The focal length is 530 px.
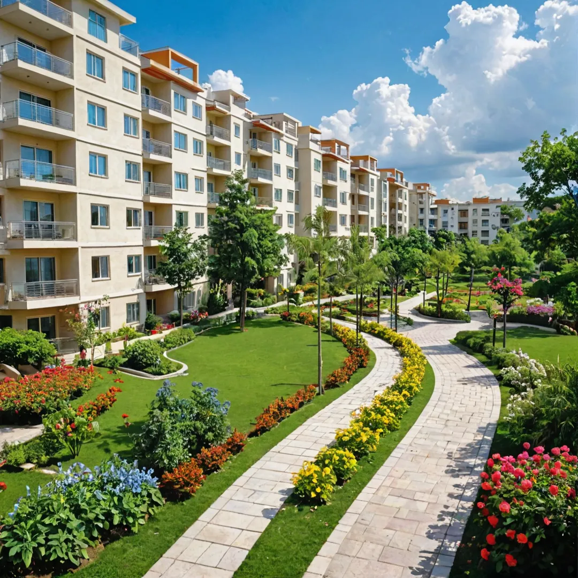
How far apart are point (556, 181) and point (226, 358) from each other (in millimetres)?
15931

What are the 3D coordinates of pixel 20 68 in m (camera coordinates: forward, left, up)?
(22.52, 11.45, 9.37)

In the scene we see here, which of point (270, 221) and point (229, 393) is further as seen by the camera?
point (270, 221)

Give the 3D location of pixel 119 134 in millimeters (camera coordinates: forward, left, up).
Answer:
(28188, 9055, 8256)

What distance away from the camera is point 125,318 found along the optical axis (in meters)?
29.0

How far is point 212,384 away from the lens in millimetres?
19766

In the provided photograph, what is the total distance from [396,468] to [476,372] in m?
10.7

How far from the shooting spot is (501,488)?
8203 mm

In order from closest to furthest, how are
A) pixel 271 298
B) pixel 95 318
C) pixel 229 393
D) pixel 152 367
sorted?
pixel 229 393
pixel 152 367
pixel 95 318
pixel 271 298

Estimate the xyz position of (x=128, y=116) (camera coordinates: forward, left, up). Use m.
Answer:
(29.06, 8.81, 9.45)

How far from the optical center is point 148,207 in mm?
32938

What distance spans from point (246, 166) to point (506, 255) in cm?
2612

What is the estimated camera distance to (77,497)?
9289 millimetres

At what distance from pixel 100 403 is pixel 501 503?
12.6 m

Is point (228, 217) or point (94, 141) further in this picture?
point (228, 217)

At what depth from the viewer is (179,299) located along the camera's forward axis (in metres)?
34.1

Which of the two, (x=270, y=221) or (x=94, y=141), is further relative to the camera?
(x=270, y=221)

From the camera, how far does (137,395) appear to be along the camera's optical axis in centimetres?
1866

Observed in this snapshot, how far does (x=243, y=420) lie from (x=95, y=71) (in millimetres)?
20286

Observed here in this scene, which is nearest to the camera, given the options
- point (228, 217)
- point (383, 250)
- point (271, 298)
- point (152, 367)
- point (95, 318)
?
point (152, 367)

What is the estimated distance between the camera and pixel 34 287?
23.7 m

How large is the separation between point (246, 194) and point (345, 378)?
16.0 metres

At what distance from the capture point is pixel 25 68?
22.6 metres
